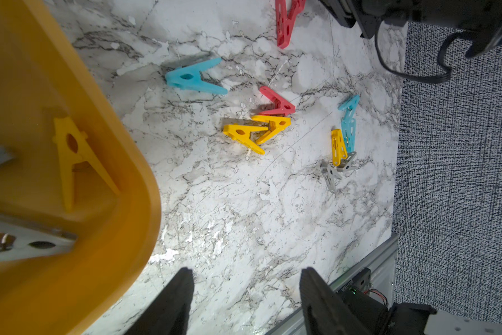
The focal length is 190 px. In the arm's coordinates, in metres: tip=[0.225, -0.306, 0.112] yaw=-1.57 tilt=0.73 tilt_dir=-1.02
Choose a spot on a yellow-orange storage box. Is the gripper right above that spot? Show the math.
Yellow-orange storage box: at (142, 184)
Going straight down, the gripper lands at: (178, 218)
Error right in the picture ≈ -0.037 m
Error up in the picture ≈ 0.042 m
Picture right, in the arm's axes = (cos(yaw), sin(yaw)) = (cos(-1.57), sin(-1.57)) = (0.001, -1.000)
Picture up, in the arm's axes = (-sin(yaw), cos(yaw)) = (1.000, 0.001)
Move = error right × picture right + error up × picture up = -0.037 × (0.001, -1.000) + 0.042 × (1.000, 0.001) = (0.042, 0.037) m
Goal = tip + move = (0.225, -0.306) + (0.042, 0.037) = (0.267, -0.269) m
Distance to move = √(0.042² + 0.037²) = 0.056 m
Lined up (within 0.02 m)? 0.056 ≥ 0.02, so no
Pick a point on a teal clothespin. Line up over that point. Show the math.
Teal clothespin: at (192, 78)
Going straight down, the gripper lands at: (178, 218)
Error right in the picture ≈ 0.012 m
Error up in the picture ≈ 0.114 m
Picture right, in the arm's axes = (cos(yaw), sin(yaw)) = (cos(-1.57), sin(-1.57)) = (0.001, -1.000)
Picture up, in the arm's axes = (-sin(yaw), cos(yaw)) = (1.000, 0.001)
Move = error right × picture right + error up × picture up = 0.012 × (0.001, -1.000) + 0.114 × (1.000, 0.001) = (0.114, -0.012) m
Goal = tip + move = (0.225, -0.306) + (0.114, -0.012) = (0.339, -0.318) m
Distance to move = √(0.114² + (-0.012)²) = 0.115 m
Lined up to begin with (within 0.02 m)? 0.115 ≥ 0.02, so no
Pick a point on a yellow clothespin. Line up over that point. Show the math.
Yellow clothespin: at (72, 152)
Going straight down, the gripper lands at: (178, 218)
Error right in the picture ≈ -0.067 m
Error up in the picture ≈ 0.058 m
Picture right, in the arm's axes = (cos(yaw), sin(yaw)) = (cos(-1.57), sin(-1.57)) = (0.001, -1.000)
Picture up, in the arm's axes = (-sin(yaw), cos(yaw)) = (1.000, 0.001)
Move = error right × picture right + error up × picture up = -0.067 × (0.001, -1.000) + 0.058 × (1.000, 0.001) = (0.058, 0.067) m
Goal = tip + move = (0.225, -0.306) + (0.058, 0.067) = (0.283, -0.239) m
Distance to move = √(0.058² + 0.067²) = 0.089 m
Lined up to begin with (within 0.02 m)? 0.089 ≥ 0.02, so no
